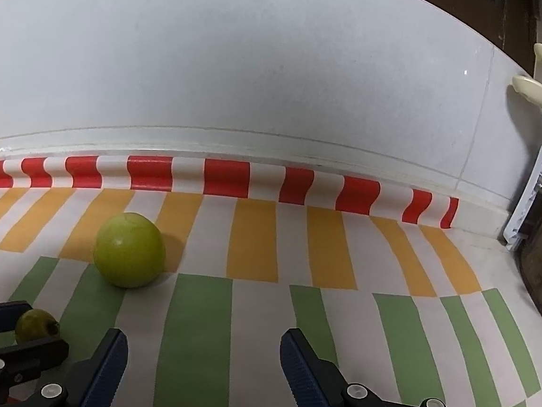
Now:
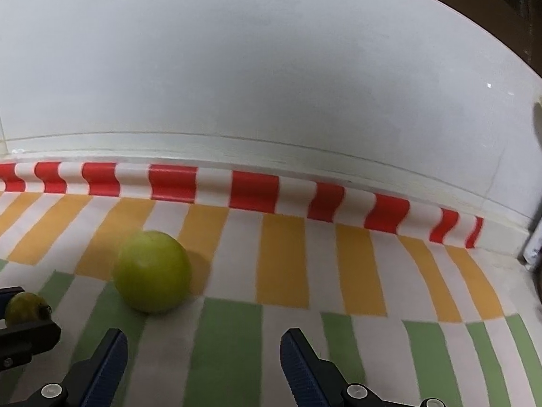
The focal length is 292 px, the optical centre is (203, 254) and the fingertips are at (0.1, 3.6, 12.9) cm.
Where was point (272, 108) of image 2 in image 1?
[244, 99]
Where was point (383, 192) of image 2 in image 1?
[353, 175]
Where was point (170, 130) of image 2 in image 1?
[149, 124]
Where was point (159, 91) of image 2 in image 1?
[138, 87]
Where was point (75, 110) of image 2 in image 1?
[59, 109]
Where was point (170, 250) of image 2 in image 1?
[144, 229]
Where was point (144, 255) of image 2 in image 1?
[120, 234]
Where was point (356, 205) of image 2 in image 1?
[326, 188]
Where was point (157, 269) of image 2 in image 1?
[132, 246]
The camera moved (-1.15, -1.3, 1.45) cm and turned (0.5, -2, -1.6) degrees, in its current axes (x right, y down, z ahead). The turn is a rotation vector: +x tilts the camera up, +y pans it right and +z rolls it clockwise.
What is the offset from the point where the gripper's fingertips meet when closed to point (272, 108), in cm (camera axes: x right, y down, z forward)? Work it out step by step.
Match in image 1: (244, 99)
Lens distortion: too large to triangulate
Depth by eye ≈ 22.7 cm
Right of the camera ≈ 6.0 cm
Down from the camera ≈ -12.7 cm
From the fingertips = (right, down, depth) − fingertips = (6.0, -12.7, 22.7) − (0.1, 3.6, 12.9) = (5.9, -16.3, 9.8) cm
Between the fingers? no
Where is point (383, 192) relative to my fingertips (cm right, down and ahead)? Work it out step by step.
Match in image 1: (353, 175)
Lens distortion: too large to triangulate
Depth by eye ≈ 23.4 cm
Right of the camera ≈ 16.9 cm
Down from the camera ≈ -5.8 cm
From the fingertips = (right, down, depth) − fingertips = (16.9, -5.8, 23.4) − (0.1, 3.6, 12.9) = (16.8, -9.4, 10.5) cm
Between the fingers? no
